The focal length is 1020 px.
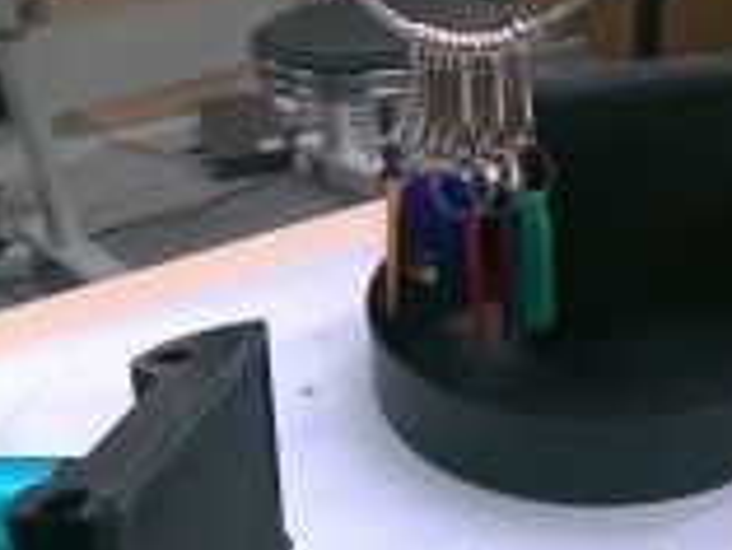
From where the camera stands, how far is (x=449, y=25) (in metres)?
1.22

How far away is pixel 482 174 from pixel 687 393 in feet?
0.32

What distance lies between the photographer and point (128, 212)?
216.3 centimetres

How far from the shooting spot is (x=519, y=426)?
0.27 metres

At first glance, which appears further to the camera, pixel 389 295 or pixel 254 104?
pixel 254 104

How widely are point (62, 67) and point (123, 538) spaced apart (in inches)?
71.88

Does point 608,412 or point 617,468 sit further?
point 608,412

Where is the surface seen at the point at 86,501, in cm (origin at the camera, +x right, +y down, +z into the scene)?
(-2.0, 1.6, 7.4)

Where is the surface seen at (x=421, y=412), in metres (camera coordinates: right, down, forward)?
(0.017, 0.041, 0.300)

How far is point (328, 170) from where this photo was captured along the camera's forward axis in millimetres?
2172

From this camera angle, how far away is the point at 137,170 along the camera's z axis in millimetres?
2370

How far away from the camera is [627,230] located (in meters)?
0.34

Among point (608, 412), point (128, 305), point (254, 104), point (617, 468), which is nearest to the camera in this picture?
point (617, 468)

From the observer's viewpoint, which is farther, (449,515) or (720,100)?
(720,100)

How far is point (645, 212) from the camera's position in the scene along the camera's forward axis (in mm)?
336

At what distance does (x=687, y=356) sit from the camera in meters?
0.34

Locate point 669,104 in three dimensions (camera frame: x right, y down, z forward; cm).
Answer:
(9.7, -5.4, 31.9)

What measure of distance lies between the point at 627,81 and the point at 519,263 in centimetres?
6.7

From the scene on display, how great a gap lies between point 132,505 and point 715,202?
29.8cm

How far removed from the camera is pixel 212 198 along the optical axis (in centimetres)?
218.9

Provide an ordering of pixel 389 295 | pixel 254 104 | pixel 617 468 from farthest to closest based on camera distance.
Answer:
pixel 254 104 > pixel 389 295 > pixel 617 468

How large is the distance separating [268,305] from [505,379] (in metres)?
0.11

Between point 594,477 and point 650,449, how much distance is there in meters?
0.02
